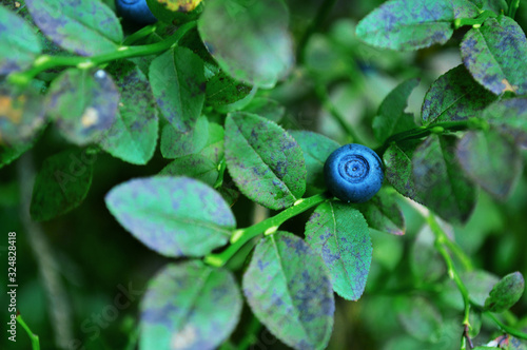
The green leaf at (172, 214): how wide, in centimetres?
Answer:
0.9 cm
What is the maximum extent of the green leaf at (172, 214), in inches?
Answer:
0.6 in
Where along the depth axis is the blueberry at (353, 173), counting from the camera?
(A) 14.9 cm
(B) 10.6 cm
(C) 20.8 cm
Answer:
(B) 10.6 cm
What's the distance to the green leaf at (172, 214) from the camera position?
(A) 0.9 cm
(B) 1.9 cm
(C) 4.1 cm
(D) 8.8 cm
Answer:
(D) 8.8 cm
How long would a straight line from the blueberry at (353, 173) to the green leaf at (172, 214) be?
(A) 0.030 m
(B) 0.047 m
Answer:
(A) 0.030 m
